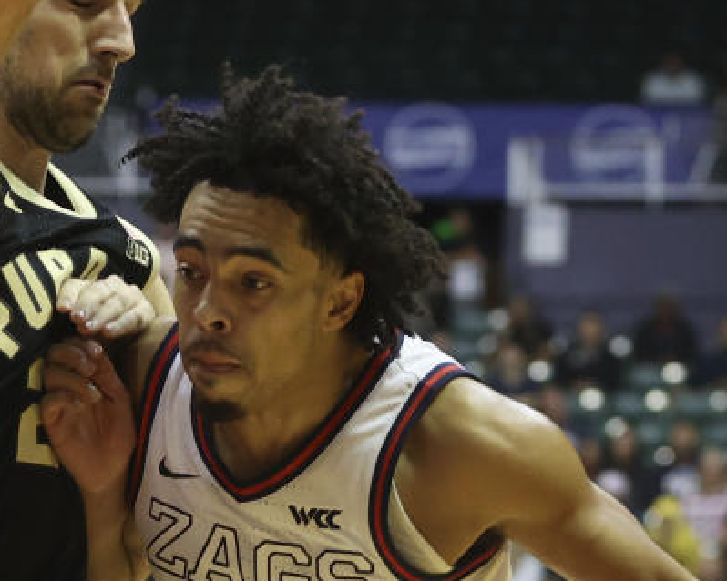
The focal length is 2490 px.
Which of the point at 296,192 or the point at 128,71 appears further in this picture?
the point at 128,71

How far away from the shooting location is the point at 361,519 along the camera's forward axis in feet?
12.7

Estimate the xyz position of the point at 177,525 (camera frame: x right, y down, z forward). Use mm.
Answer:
(-297, 376, 3972)

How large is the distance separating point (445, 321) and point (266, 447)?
1354cm

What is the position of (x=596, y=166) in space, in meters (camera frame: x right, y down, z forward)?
(1.78, -0.95, 19.11)

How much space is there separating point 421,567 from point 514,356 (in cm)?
1248

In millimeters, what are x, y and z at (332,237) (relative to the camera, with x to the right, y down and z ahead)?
(-48, -82, 3889)

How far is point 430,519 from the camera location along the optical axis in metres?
3.87

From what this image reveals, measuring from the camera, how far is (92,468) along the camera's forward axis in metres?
3.83

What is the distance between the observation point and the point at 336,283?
3919 mm

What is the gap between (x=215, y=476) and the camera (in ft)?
12.9

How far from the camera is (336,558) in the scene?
388 cm

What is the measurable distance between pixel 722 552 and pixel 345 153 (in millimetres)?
10041

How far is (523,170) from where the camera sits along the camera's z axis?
63.4ft

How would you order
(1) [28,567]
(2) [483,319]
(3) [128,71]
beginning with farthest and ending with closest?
(3) [128,71], (2) [483,319], (1) [28,567]

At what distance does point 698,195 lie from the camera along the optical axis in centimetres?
1879

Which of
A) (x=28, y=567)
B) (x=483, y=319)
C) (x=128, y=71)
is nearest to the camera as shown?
(x=28, y=567)

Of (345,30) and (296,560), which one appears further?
(345,30)

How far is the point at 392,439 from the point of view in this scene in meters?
3.87

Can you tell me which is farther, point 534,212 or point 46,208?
point 534,212

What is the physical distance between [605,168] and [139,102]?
3.65m

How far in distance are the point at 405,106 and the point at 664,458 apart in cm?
606

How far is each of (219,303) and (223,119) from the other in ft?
1.07
